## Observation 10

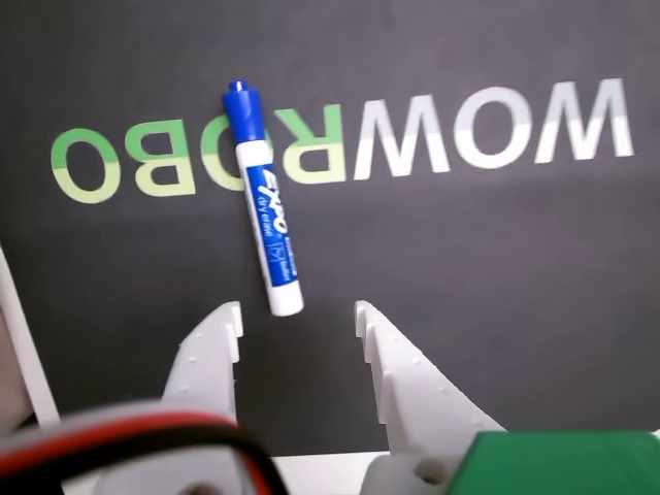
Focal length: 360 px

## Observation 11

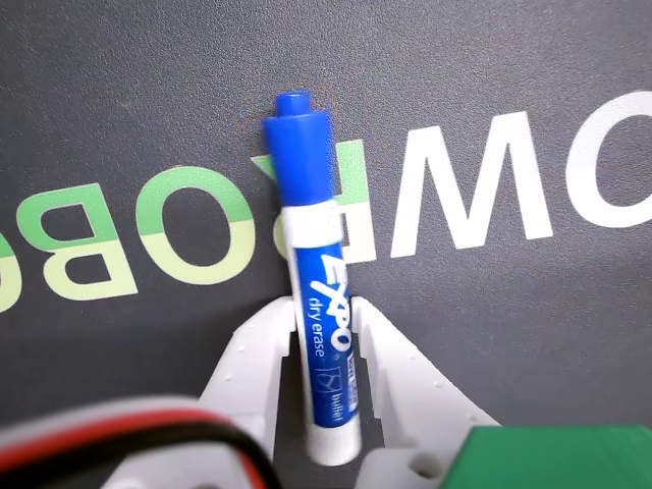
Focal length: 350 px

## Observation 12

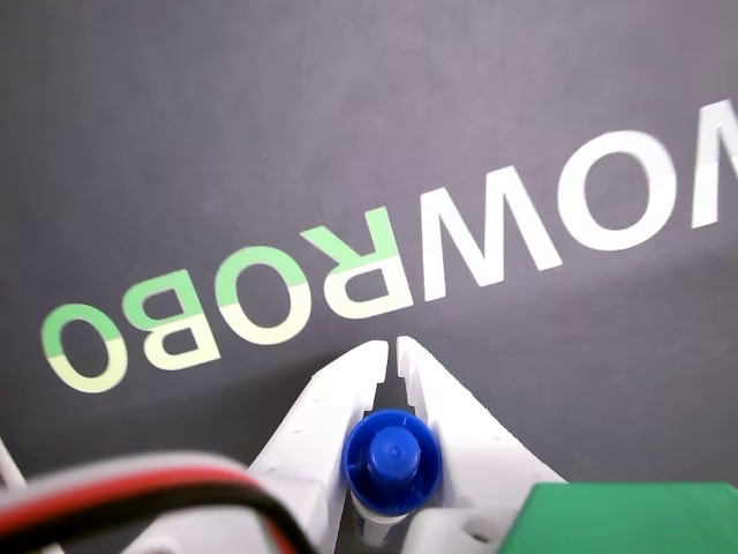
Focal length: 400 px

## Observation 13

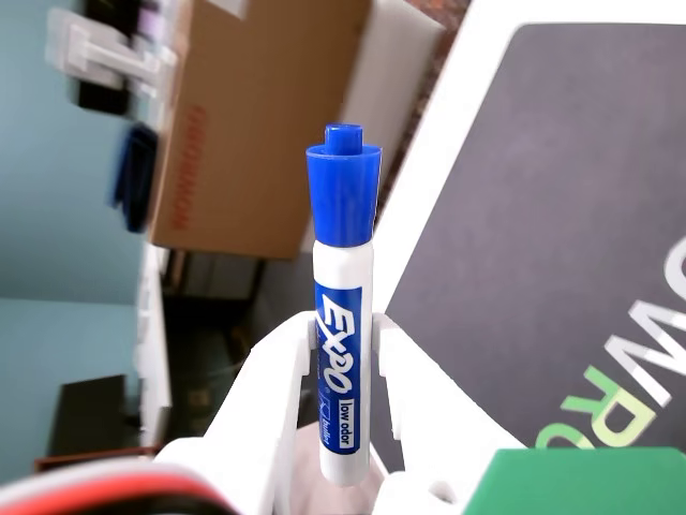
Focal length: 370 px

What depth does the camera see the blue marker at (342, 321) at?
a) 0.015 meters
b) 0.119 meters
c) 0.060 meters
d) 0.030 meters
b
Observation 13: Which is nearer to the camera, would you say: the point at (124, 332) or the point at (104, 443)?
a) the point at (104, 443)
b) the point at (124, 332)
a
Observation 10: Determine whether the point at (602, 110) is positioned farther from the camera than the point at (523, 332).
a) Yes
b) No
b
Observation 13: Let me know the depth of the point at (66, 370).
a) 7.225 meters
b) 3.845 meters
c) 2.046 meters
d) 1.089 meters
c
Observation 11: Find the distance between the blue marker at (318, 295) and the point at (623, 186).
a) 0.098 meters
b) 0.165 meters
a
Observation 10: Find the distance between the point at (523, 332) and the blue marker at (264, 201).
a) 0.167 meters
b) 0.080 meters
a
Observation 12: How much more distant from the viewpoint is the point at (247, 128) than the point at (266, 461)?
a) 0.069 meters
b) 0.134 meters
a
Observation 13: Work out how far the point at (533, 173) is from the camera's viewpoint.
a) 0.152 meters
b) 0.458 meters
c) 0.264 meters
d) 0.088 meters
c
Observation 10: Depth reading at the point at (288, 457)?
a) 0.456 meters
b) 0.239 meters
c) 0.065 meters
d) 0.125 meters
b
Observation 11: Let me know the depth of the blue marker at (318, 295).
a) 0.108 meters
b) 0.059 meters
a
